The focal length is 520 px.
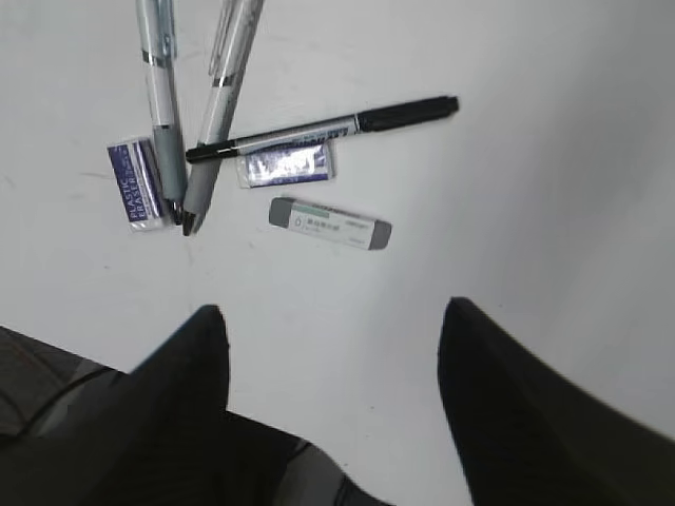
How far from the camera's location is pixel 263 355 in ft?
1.027

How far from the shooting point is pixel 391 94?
0.851 ft

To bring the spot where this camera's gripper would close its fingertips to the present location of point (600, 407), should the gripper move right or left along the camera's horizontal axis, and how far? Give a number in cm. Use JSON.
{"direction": "right", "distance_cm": 4.0}

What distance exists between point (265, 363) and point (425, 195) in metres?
0.141

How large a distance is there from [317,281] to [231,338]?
67 mm

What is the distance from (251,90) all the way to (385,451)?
8.95 inches

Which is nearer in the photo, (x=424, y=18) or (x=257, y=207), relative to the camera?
(x=424, y=18)

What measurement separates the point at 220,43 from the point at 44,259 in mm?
174

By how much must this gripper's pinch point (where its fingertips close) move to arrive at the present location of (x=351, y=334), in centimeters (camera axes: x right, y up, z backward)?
(0.8, -3.3, -17.8)

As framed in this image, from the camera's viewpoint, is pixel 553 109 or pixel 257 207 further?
pixel 257 207

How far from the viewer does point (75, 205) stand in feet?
0.996

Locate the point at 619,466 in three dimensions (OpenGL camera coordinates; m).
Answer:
(0.033, -0.027, -0.061)

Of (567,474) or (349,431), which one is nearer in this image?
(567,474)

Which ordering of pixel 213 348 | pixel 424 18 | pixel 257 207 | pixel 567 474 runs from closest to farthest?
pixel 567 474 → pixel 213 348 → pixel 424 18 → pixel 257 207

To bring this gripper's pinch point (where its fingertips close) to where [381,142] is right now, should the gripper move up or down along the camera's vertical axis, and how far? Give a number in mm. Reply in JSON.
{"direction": "up", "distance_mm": 72}

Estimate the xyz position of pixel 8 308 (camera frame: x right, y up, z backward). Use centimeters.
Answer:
(-21.1, -4.8, -33.3)

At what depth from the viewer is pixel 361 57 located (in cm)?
25.8

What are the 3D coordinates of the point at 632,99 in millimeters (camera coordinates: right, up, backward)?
(137, 63, -244)

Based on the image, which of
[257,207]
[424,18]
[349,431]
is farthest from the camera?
[349,431]

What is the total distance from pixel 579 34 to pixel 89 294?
12.01 inches

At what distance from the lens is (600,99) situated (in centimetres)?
24.6

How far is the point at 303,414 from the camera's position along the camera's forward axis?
0.321 meters

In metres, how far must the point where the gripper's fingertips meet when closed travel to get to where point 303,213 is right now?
0.157

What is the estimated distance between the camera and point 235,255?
0.297 m

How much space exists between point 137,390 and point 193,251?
0.226 meters

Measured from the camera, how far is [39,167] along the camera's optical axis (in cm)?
30.1

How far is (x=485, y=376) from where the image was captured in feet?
0.301
